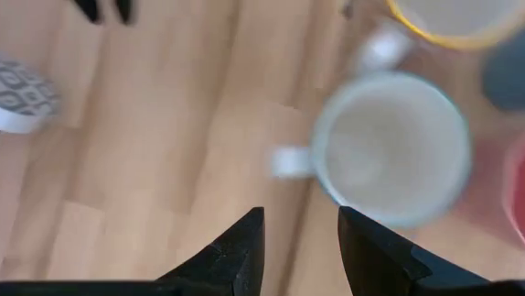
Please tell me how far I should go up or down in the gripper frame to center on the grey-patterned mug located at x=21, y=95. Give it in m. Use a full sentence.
According to the wrist camera, the grey-patterned mug located at x=21, y=95 sits relative to the claw's center line at 0.023 m up.
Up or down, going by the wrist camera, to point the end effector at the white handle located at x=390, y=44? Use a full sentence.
To face the white handle located at x=390, y=44 head-on, the arm should shift in its camera frame up.
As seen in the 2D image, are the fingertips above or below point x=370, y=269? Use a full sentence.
The fingertips appear above point x=370, y=269 in the 2D image.
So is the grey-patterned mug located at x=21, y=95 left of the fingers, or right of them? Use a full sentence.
To bring the tool in line with the grey-patterned mug located at x=21, y=95, nudge it left.
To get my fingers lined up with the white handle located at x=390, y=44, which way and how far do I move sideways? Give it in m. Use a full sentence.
Laterally, the white handle located at x=390, y=44 lies away from the gripper tips by 0.055 m right.
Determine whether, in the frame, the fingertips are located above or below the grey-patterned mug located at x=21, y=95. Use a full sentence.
The fingertips appear below the grey-patterned mug located at x=21, y=95 in the frame.
